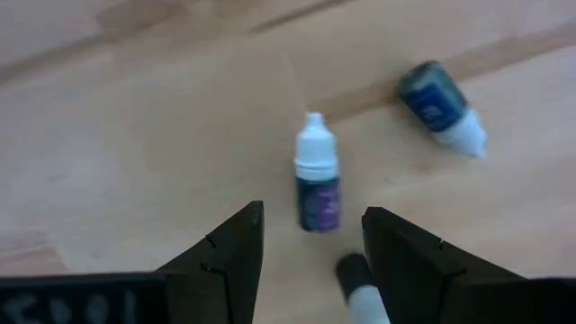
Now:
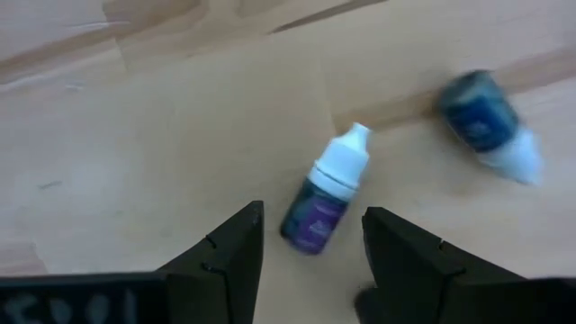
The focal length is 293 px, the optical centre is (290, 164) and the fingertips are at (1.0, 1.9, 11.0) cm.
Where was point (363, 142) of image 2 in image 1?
[326, 131]
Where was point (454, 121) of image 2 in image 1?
[412, 106]
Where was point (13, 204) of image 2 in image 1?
[17, 198]
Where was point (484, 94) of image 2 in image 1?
[435, 81]
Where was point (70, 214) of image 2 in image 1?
[72, 204]
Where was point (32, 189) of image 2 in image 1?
[35, 183]
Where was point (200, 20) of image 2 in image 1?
[183, 24]
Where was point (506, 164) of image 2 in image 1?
[457, 141]
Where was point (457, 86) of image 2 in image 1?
[414, 75]
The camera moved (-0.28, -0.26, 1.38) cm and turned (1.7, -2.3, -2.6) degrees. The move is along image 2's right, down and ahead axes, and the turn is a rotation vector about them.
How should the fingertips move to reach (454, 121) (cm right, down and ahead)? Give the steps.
Same point in image 1: (412, 106)
Lens distortion: small
Without the rotation = (412, 106) rotated by (-1.7, 2.3, 2.6) degrees = (428, 120)
Disparity in x = 428 - 454 = -26 px
Pixels from centre = 428 - 290 = 138 px
Depth = (focal length * move right - pixels from centre * move ahead) / disparity = (293 * (-0.28) - 138 * 1.38) / (-26) = (-82.04 - 190.44) / (-26) = -272.48 / (-26) = 10.5 cm
Right of the camera = (x - centre x) * depth / focal length = (454 - 290) * 10.5 / 293 = 5.9 cm
Down from the camera = (y - centre y) * depth / focal length = (121 - 164) * 10.5 / 293 = -1.5 cm
Offset = (right, down, depth) - fingertips = (5.9, -1.5, 10.5) - (1.0, 1.9, 11.0) = (4.9, -3.4, -0.5) cm
Between the fingers? no
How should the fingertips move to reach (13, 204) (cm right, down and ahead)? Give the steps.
Same point in image 1: (17, 198)
Lens distortion: small
Without the rotation = (17, 198) rotated by (-1.7, 2.3, 2.6) degrees = (36, 194)
Disparity in x = 36 - 13 = 23 px
Pixels from centre = 36 - 290 = -254 px
Depth = (focal length * move right - pixels from centre * move ahead) / disparity = (293 * (-0.28) - (-254) * 1.38) / 23 = (-82.04 - (-350.52)) / 23 = 268.48 / 23 = 11.7 cm
Right of the camera = (x - centre x) * depth / focal length = (13 - 290) * 11.7 / 293 = -11.1 cm
Down from the camera = (y - centre y) * depth / focal length = (204 - 164) * 11.7 / 293 = 1.6 cm
Offset = (right, down, depth) - fingertips = (-11.1, 1.6, 11.7) - (1.0, 1.9, 11.0) = (-12.1, -0.3, 0.7) cm
Between the fingers? no
